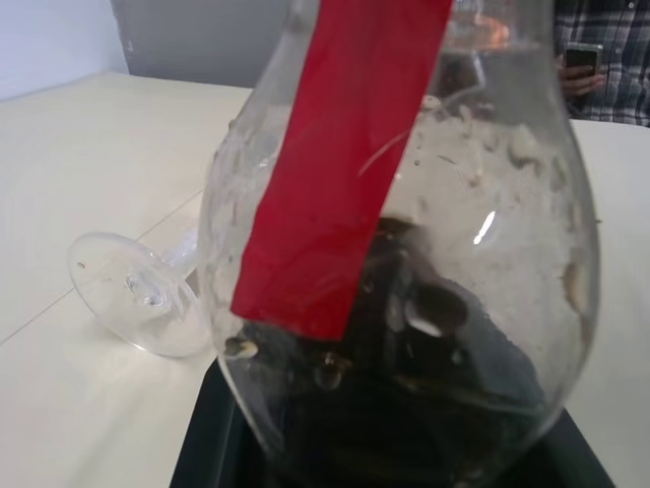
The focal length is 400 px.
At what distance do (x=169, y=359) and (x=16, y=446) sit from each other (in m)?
0.074

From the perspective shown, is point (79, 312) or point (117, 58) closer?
point (79, 312)

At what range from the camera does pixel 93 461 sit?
0.172 meters

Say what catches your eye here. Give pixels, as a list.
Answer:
- red tape strip [335,164]
- little dark drink [427,408]
- phone [582,59]

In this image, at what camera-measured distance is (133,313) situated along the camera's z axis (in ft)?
0.780

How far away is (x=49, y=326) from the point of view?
23.5 centimetres

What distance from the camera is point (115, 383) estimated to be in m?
0.204

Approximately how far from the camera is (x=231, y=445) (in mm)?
60

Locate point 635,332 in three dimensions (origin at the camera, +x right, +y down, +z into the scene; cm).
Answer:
(17.3, 5.0, 22.2)

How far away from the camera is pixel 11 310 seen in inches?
9.73

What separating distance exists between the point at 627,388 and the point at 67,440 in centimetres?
27.3

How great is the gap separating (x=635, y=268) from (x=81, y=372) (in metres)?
0.342

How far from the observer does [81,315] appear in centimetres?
24.1

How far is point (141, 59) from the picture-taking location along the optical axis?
815mm

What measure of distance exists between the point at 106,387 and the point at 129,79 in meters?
0.706

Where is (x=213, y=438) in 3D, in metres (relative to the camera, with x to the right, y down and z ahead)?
(-0.018, 0.030, 0.061)

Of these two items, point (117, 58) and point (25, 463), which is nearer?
point (25, 463)

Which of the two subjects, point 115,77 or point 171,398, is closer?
point 171,398
